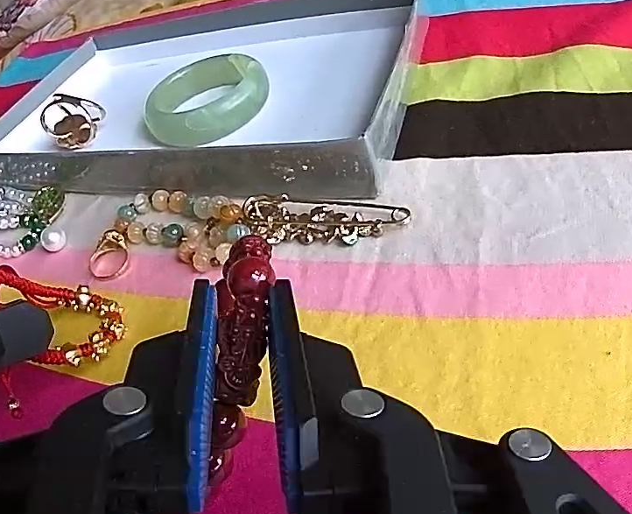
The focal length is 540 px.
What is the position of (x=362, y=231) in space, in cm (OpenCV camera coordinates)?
(1.8, -1.0, 21.3)

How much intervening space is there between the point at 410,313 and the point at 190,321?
0.097 metres

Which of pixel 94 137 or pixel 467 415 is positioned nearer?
pixel 467 415

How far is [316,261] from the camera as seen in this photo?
211 mm

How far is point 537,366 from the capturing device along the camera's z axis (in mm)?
155

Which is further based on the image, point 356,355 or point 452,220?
point 452,220

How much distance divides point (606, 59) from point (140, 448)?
0.281 meters

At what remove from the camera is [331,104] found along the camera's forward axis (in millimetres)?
282

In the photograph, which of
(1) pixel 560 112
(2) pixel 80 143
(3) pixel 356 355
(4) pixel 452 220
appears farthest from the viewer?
(2) pixel 80 143

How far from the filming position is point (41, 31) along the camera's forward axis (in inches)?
37.36

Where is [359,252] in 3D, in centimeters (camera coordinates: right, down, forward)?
(1.7, -0.2, 20.8)

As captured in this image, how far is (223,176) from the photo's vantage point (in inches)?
9.46

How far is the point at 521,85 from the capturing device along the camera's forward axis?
0.820ft

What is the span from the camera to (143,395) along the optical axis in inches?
3.17

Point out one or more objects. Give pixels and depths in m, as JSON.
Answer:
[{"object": "bed", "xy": [629, 149], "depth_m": 0.201}]

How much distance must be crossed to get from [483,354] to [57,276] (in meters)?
0.198

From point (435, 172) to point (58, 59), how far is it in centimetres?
46.4

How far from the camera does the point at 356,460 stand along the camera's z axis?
77 mm
